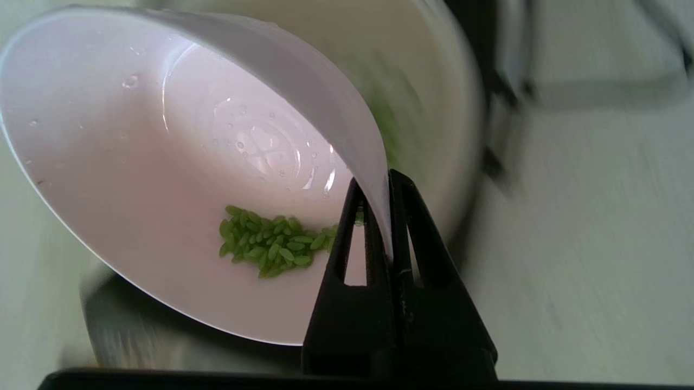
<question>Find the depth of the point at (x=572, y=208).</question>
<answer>31.3 centimeters</answer>
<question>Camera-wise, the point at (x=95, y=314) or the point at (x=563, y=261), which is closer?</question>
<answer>the point at (x=95, y=314)</answer>
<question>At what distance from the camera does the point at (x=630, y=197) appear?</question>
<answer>30.0 centimeters</answer>
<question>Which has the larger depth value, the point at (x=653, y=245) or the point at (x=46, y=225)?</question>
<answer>the point at (x=46, y=225)</answer>
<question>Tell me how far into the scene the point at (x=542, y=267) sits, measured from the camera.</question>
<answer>32.2 centimeters</answer>
